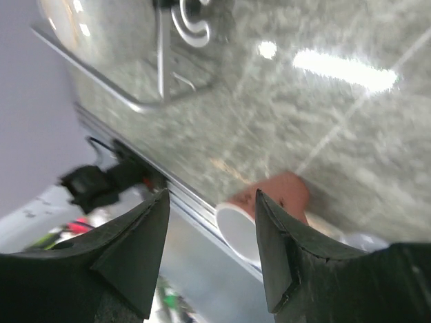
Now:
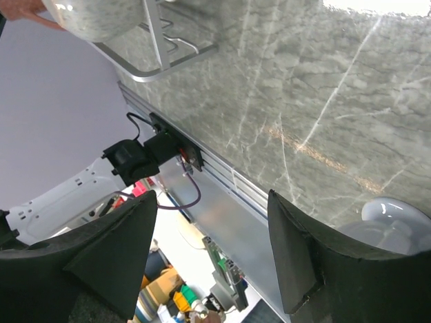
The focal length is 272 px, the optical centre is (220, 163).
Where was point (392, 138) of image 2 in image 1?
[373, 182]
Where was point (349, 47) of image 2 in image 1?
[344, 106]
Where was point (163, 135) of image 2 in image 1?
[128, 163]
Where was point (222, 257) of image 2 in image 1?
[169, 294]
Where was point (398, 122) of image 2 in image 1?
[379, 170]
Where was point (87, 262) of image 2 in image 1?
on the gripper
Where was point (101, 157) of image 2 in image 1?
[55, 184]
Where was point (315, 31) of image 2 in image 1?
[315, 89]
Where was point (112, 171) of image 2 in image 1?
[71, 201]
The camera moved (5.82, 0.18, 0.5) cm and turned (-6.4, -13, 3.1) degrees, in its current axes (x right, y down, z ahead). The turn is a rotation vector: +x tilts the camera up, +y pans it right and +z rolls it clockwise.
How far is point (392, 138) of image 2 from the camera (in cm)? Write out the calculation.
Match in image 1: (373, 182)
Lens distortion: small
Corrected for the turn = (373, 182) rotated by (6.4, 13, -3.1) degrees = (468, 140)
Disparity in x = 468 - 392 = 76 px
Pixels from centre = 468 - 220 = 248 px
Depth = (focal length × move right - pixels from centre × move ahead) / disparity = (272 × 5.82 - 248 × 0.5) / 76 = (1583.04 - 124) / 76 = 1459.04 / 76 = 19.2 cm
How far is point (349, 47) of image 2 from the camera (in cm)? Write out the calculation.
Match in image 1: (344, 106)
Lens distortion: small
Corrected for the turn = (344, 106) rotated by (6.4, 13, -3.1) degrees = (430, 52)
Disparity in x = 430 - 349 = 81 px
Pixels from centre = 430 - 220 = 210 px
Depth = (focal length × move right - pixels from centre × move ahead) / disparity = (272 × 5.82 - 210 × 0.5) / 81 = (1583.04 - 105) / 81 = 1478.04 / 81 = 18.2 cm
